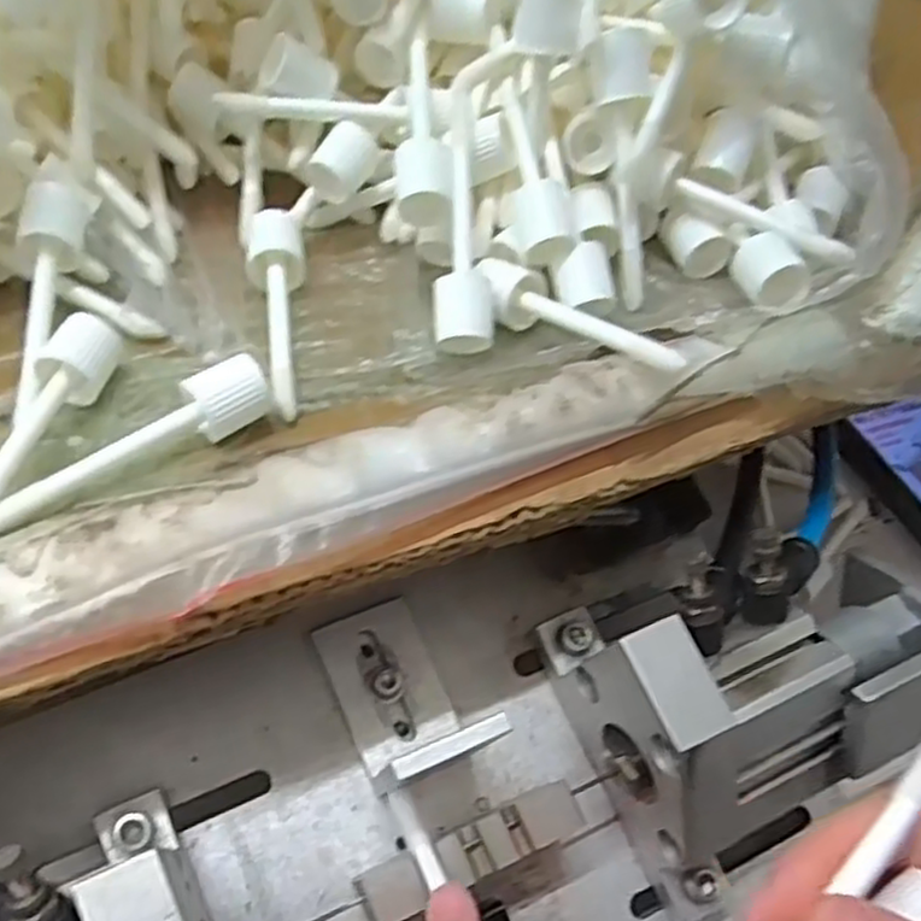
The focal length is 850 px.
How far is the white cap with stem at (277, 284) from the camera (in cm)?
26.9
